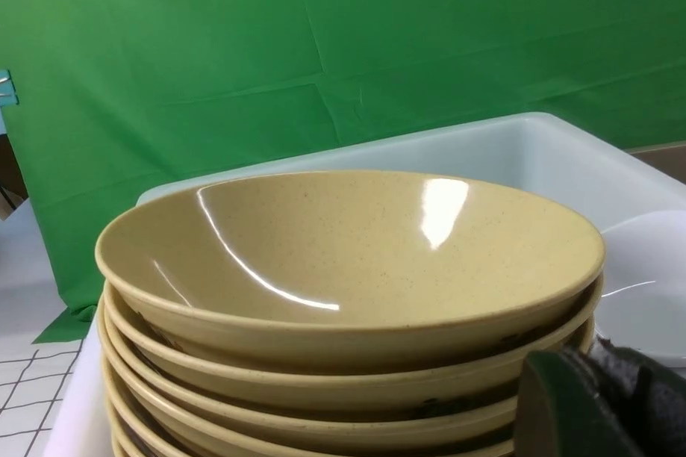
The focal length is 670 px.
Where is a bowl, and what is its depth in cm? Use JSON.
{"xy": [301, 272], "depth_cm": 36.8}
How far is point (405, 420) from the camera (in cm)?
22.0
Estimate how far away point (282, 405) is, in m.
0.219
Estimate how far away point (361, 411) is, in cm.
21.6
